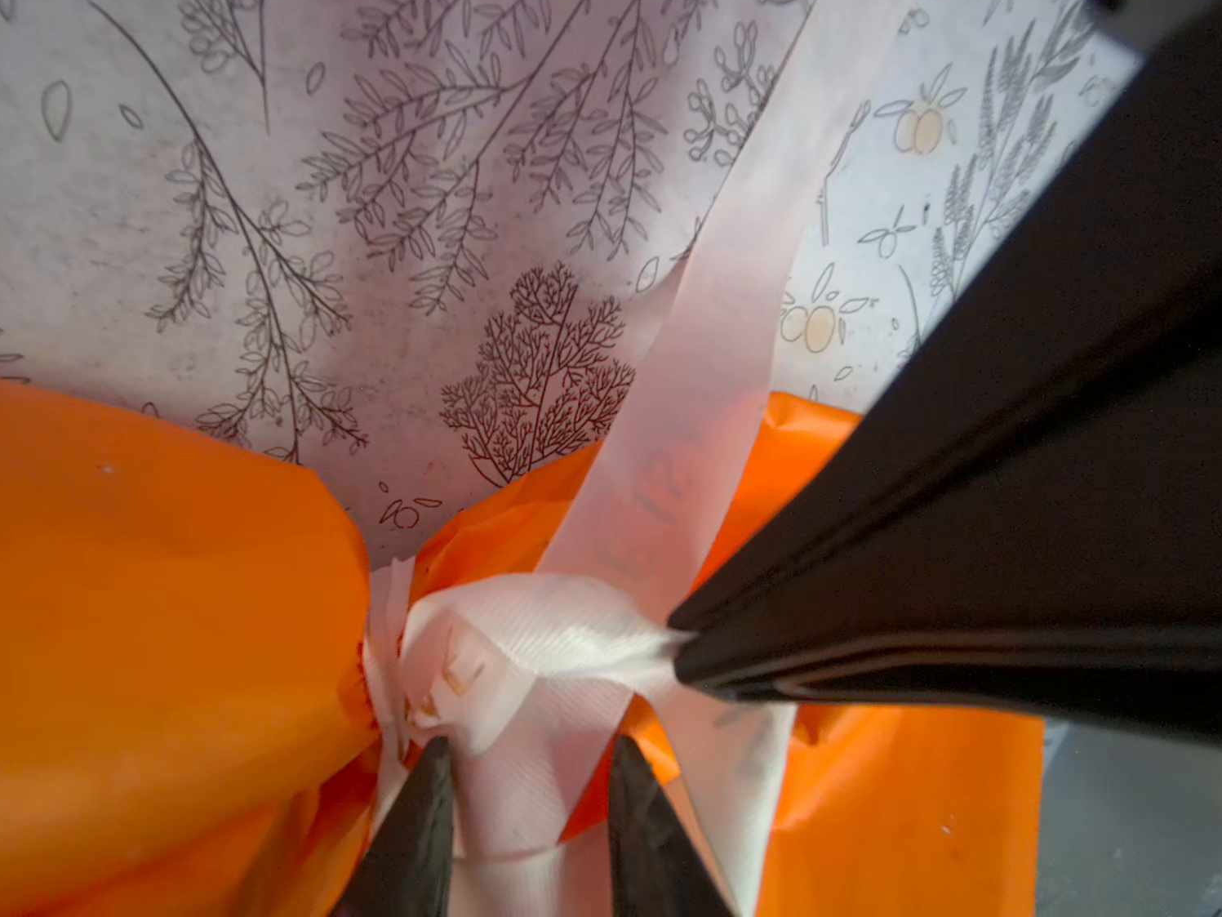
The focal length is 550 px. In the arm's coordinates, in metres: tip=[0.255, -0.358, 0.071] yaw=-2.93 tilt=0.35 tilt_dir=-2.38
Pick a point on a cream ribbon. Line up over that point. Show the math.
Cream ribbon: at (522, 642)
Going straight down, the gripper lands at: (529, 769)
Gap right in the picture ≈ -0.003 m
Gap up in the picture ≈ 0.026 m
Picture right, in the arm's axes = (cos(yaw), sin(yaw)) = (cos(-2.93), sin(-2.93)) = (-0.978, -0.210)
Picture up, in the arm's axes = (-sin(yaw), cos(yaw)) = (0.210, -0.978)
Move = gap right * picture right + gap up * picture up = -0.003 * (-0.978, -0.210) + 0.026 * (0.210, -0.978) = (0.008, -0.025) m
Target = tip + move = (0.255, -0.358) + (0.008, -0.025) = (0.263, -0.383) m
Distance to move = sqrt(0.008^2 + (-0.025)^2) = 0.026 m
Already lined up (within 0.02 m)? 0.026 >= 0.02, so no
